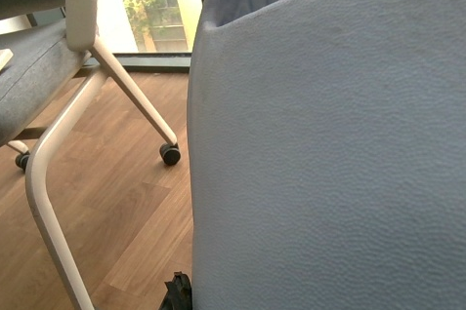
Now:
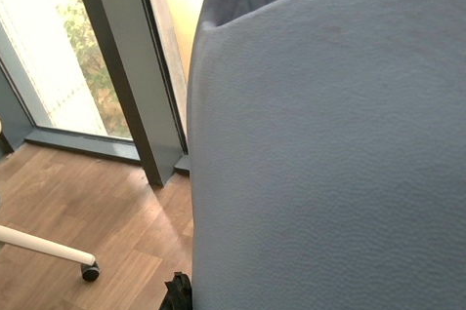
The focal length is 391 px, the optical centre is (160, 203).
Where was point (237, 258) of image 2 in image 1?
on the gripper
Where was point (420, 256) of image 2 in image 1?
on the gripper
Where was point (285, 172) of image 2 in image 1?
moved
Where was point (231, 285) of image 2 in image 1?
on the gripper
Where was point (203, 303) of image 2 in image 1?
on the gripper
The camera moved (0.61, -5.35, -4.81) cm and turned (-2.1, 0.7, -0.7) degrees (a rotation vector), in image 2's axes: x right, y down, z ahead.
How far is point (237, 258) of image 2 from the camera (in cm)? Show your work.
Match in image 1: it moves with the camera, so can't triangulate
Depth ≈ 7.1 cm
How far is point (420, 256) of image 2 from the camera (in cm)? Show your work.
Match in image 1: it moves with the camera, so can't triangulate
Depth ≈ 5.9 cm
